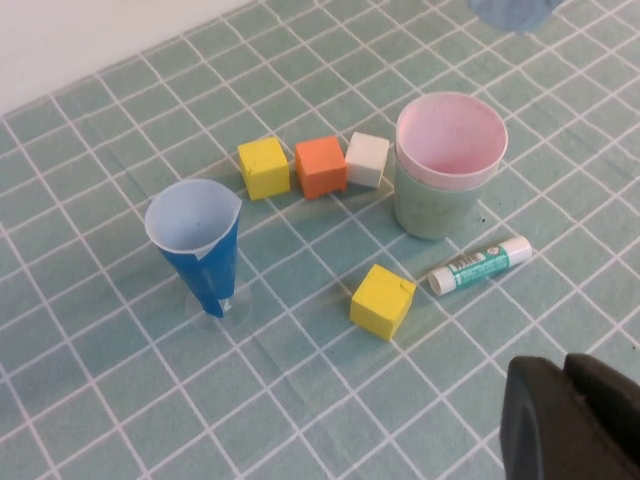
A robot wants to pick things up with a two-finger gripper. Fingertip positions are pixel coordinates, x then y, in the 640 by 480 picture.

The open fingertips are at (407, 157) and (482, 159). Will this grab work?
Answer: No

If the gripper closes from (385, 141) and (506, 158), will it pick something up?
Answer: Yes

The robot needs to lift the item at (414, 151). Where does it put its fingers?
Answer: [[384, 143], [505, 174]]

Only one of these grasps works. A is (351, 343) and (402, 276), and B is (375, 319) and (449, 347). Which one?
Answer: A

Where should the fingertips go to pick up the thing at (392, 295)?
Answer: [[347, 291], [414, 328]]

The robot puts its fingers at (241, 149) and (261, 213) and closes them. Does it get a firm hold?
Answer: Yes

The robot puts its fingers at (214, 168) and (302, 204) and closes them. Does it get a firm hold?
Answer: No

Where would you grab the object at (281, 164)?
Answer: [[238, 162], [253, 202]]

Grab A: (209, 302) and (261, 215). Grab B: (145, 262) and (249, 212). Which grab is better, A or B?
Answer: B

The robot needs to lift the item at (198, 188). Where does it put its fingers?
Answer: [[137, 257], [263, 224]]

